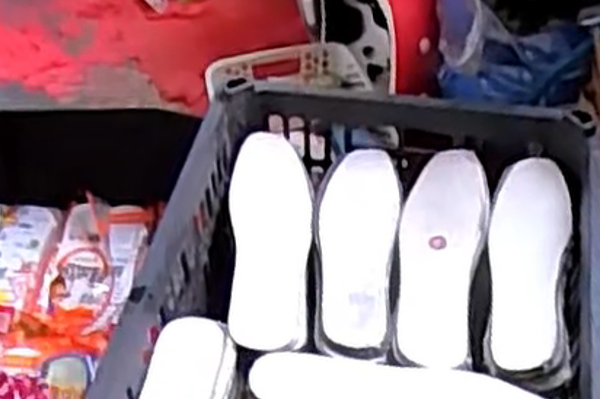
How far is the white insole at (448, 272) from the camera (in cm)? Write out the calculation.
Edges: (452, 150), (427, 367)
Real size ≈ 18.1 cm
Size in pixels = √((452 − 427)² + (367 − 150)²) = 218 px
Focal length ≈ 1000 px
Distance from the camera = focal length × real size / size in pixels = 1000 × 18.1 / 218 = 83.0 cm
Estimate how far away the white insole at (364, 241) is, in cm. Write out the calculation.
Edges: (366, 149), (348, 355)
Real size ≈ 17.4 cm
Size in pixels = √((366 − 348)² + (355 − 149)²) = 207 px
Distance from the camera = focal length × real size / size in pixels = 1000 × 17.4 / 207 = 84.1 cm
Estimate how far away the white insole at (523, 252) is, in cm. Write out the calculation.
Edges: (530, 157), (528, 373)
Real size ≈ 17.5 cm
Size in pixels = √((530 − 528)² + (373 − 157)²) = 216 px
Distance from the camera = focal length × real size / size in pixels = 1000 × 17.5 / 216 = 81.0 cm
